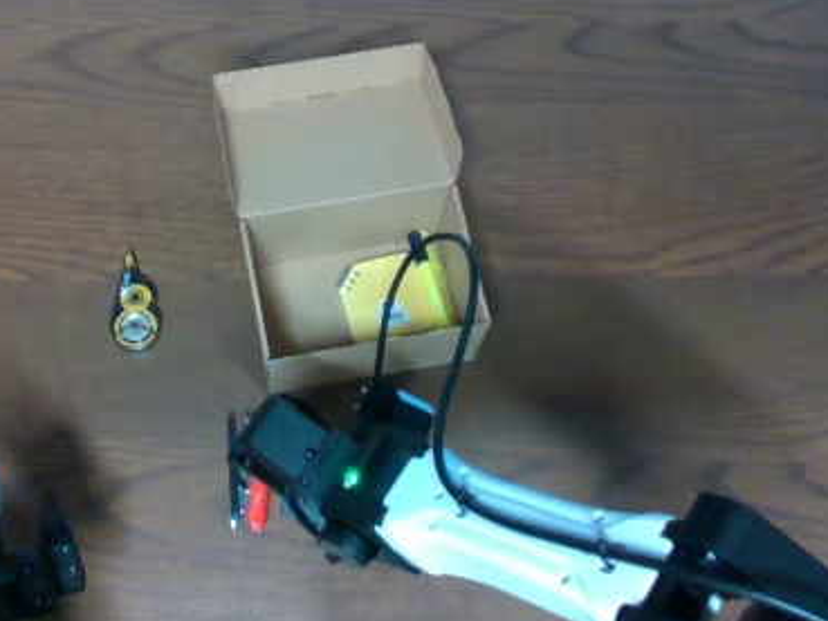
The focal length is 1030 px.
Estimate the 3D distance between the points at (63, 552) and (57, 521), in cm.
2.6
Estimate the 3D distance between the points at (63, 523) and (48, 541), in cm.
2.0
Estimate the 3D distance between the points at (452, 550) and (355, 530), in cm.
7.6
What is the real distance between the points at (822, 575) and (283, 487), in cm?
34.4
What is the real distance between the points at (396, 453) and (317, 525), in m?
0.19
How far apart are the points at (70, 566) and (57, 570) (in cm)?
1.1
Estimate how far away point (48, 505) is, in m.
0.78
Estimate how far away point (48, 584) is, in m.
0.74
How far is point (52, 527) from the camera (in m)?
0.75
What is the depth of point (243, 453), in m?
0.69
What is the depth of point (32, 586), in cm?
73.8
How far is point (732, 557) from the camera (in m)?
0.44
